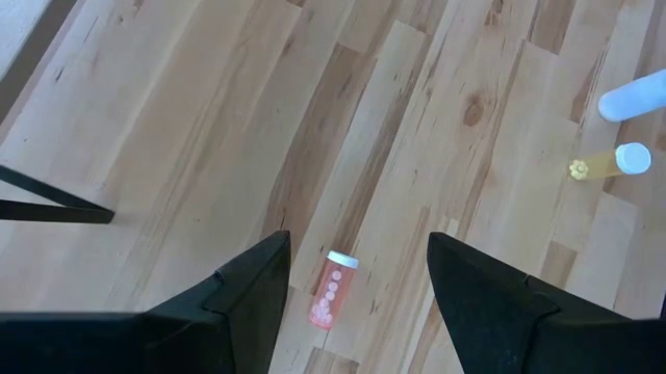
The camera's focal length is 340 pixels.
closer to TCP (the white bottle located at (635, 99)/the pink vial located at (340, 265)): The pink vial.
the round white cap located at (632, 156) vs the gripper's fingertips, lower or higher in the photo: Higher.
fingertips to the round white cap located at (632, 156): 30 cm.
